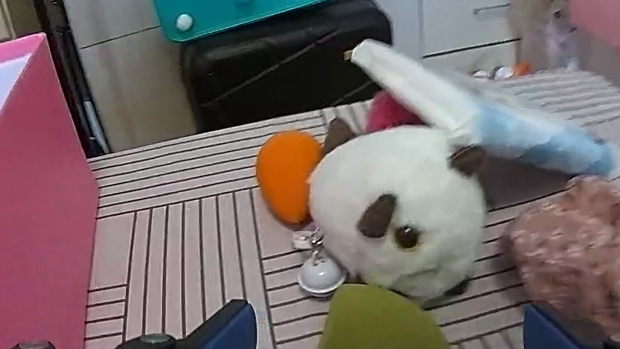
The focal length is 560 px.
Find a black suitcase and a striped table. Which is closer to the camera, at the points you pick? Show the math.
Black suitcase: at (285, 57), depth: about 85.6 cm
Striped table: at (173, 258), depth: about 27.4 cm
Depths: 27.4 < 85.6
Closer: striped table
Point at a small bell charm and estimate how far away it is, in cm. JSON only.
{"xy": [316, 277], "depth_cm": 23.8}
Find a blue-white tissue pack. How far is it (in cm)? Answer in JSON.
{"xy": [501, 117], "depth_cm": 23.1}
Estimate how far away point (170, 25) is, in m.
0.807
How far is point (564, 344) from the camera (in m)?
0.115
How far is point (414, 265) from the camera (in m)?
0.209
